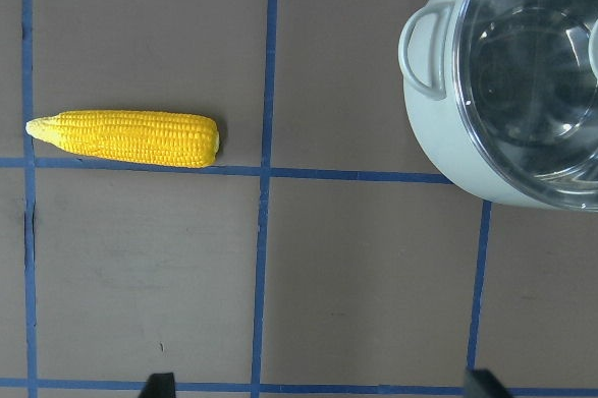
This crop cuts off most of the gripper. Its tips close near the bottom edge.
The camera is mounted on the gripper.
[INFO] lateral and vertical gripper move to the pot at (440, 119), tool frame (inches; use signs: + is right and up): [4.8, 4.3]
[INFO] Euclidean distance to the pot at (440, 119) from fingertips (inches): 11.5
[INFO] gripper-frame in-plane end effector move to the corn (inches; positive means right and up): [-6.0, 3.8]
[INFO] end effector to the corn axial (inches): 11.4
